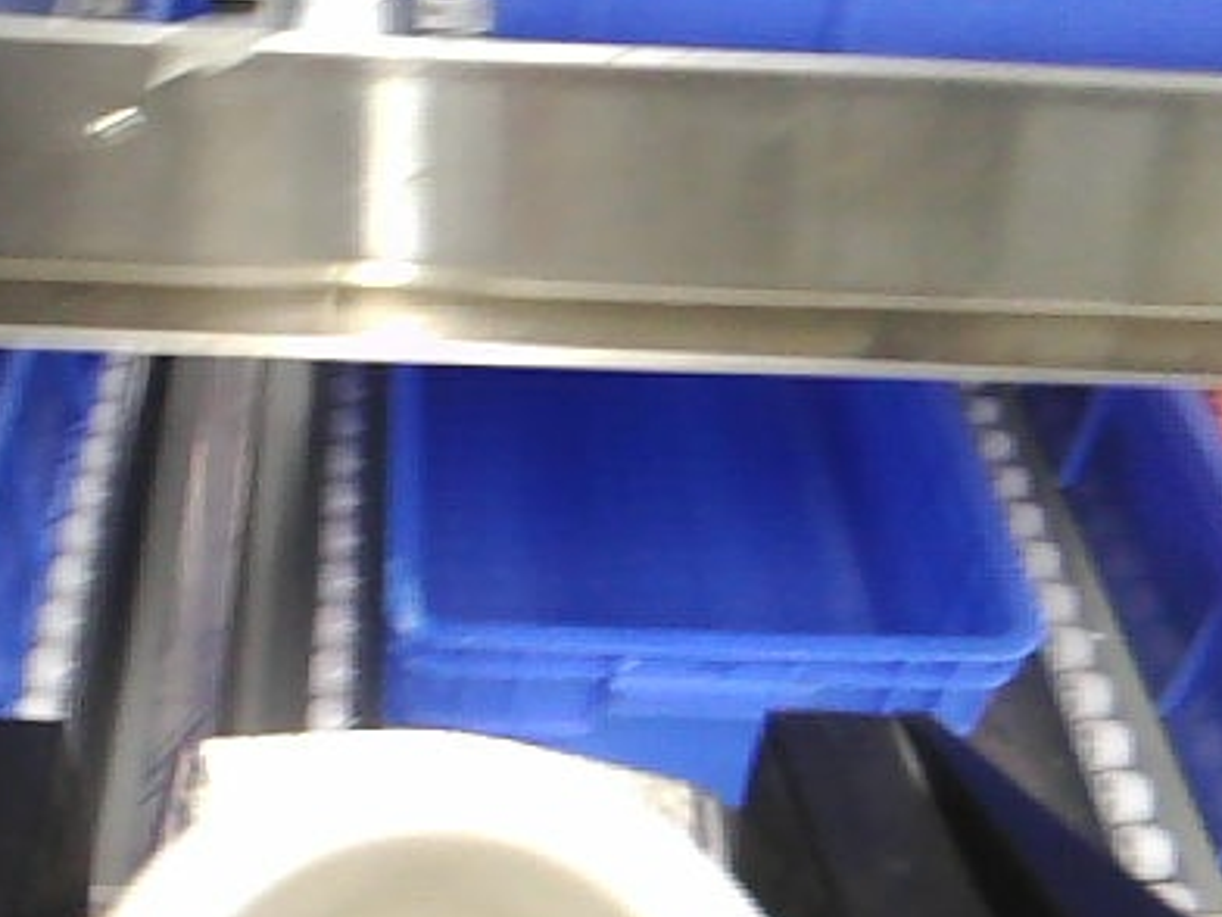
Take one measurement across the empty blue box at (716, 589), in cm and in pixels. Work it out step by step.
Real span ≈ 34.1 cm
Endpoints: (383, 580), (1032, 598)
Span in the image = √((1032 − 383)² + (598 − 580)²) = 649 px
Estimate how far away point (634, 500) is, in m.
0.98
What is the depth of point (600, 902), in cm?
9.8
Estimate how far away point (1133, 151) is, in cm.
42.1
